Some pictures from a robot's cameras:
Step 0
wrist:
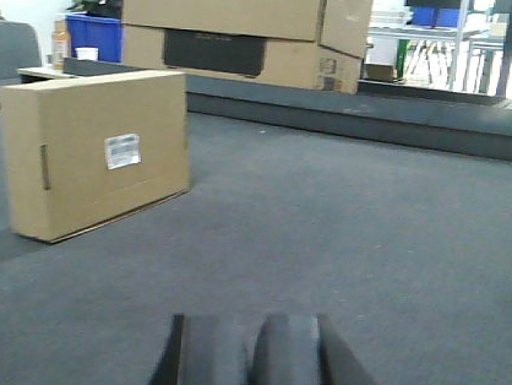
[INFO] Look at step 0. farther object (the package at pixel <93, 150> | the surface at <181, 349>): The package at pixel <93, 150>
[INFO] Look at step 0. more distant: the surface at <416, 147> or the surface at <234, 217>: The surface at <416, 147>
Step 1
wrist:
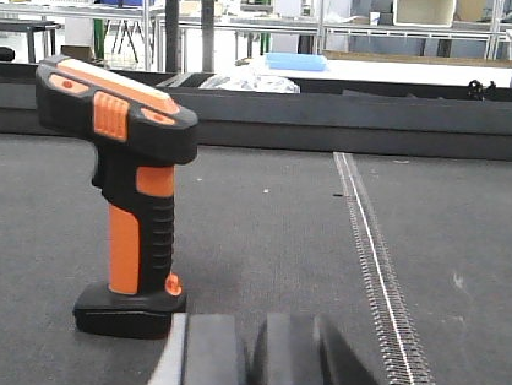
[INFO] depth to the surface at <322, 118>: 36.1 inches
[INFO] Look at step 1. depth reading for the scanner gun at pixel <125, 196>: 15.8 inches
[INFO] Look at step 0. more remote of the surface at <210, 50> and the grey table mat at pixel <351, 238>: The surface at <210, 50>
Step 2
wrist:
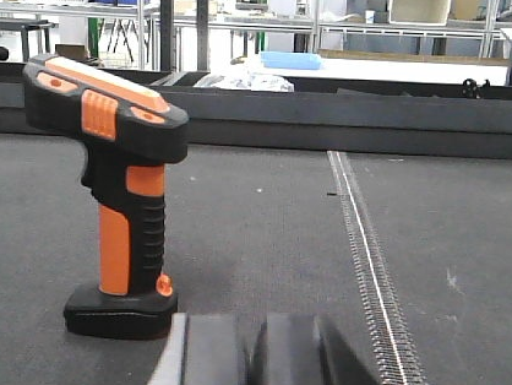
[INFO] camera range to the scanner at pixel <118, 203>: 15.8 inches
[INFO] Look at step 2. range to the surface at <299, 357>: 4.2 inches
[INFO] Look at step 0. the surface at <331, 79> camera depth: 50.2 inches
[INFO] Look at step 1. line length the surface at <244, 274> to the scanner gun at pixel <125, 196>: 6.4 inches
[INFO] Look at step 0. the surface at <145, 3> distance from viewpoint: 52.9 inches
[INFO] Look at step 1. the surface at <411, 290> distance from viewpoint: 20.0 inches
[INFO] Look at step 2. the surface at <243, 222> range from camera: 25.0 inches
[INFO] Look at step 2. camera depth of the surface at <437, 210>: 27.3 inches
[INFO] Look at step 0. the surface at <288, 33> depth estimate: 48.0 inches
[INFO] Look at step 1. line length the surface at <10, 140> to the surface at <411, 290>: 26.2 inches
